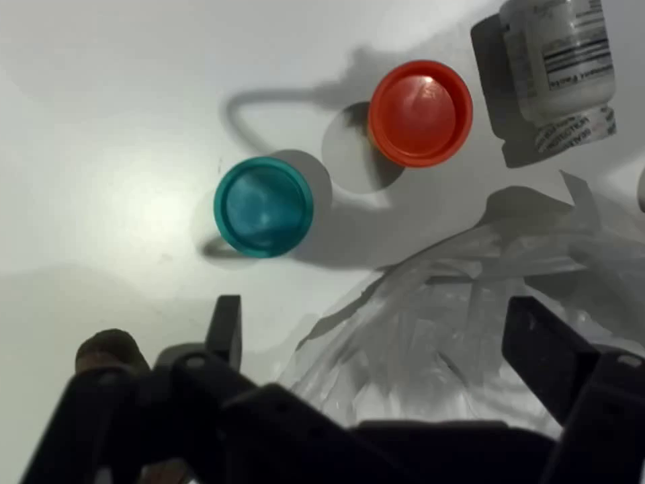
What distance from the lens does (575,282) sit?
325 mm

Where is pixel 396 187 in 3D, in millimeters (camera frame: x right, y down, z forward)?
(45, -34, 310)

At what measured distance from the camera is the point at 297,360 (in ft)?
1.060

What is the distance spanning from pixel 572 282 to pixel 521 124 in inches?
4.13

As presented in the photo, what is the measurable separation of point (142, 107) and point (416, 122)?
0.159 meters

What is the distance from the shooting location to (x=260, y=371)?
12.68 inches

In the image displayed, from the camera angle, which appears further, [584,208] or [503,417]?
[503,417]

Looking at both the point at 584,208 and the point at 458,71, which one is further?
the point at 458,71

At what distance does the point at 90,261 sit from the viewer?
0.980ft

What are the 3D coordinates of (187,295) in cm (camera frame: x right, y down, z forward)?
(-8.6, 3.4, 30.9)

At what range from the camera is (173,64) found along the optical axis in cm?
28.4

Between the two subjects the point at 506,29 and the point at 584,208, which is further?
the point at 506,29

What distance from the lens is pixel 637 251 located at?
0.865 feet

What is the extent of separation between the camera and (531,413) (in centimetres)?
33.4

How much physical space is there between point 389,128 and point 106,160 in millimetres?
168

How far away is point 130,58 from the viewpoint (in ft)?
0.923

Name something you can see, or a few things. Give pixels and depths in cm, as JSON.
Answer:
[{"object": "red-lidded tub", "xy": [420, 113], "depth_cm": 25.3}, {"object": "teal-lidded tub", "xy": [264, 207], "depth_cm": 25.1}]

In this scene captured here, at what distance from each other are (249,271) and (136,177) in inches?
3.56
